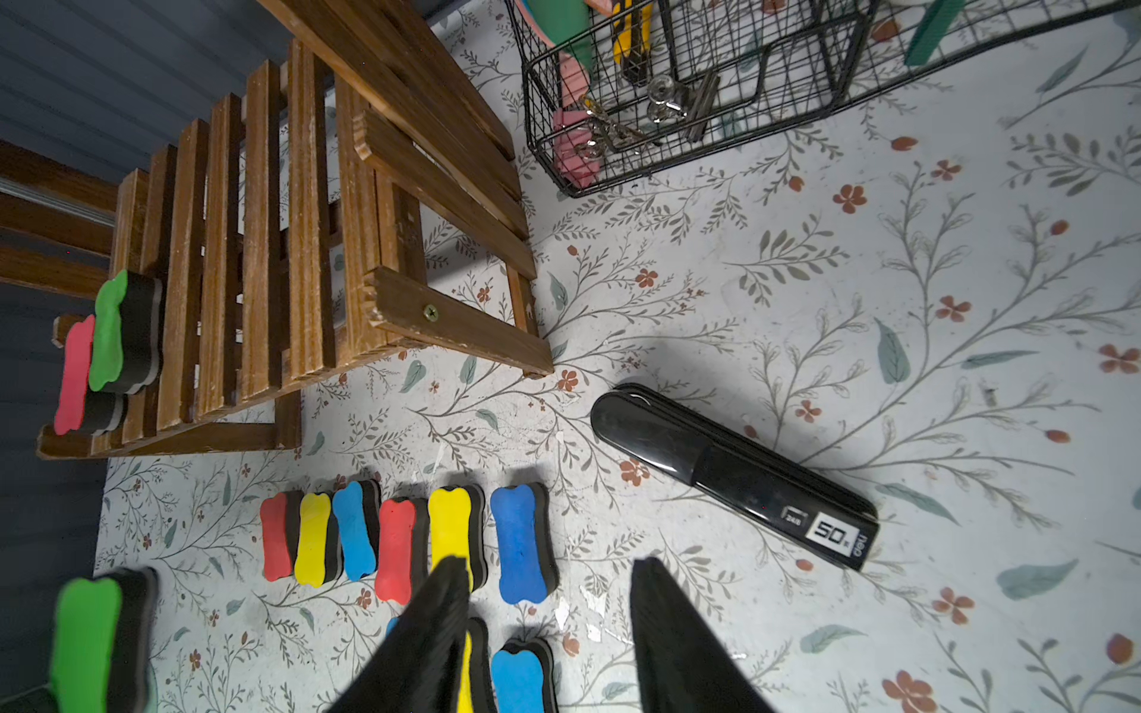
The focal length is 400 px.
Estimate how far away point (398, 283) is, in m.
0.17
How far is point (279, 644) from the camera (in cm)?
37.3
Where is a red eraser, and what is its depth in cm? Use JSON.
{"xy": [402, 558], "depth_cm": 31.0}
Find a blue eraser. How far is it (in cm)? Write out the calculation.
Pixel: (529, 580)
Edges: (498, 547), (548, 542)
Apparent size = sqrt((548 - 498)^2 + (547 - 542)^2) = 50 px
Real size: about 3.5 cm
Distance = focal length * real size / apparent size = 400 * 3.5 / 50 = 28.0 cm
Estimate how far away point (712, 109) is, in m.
0.29
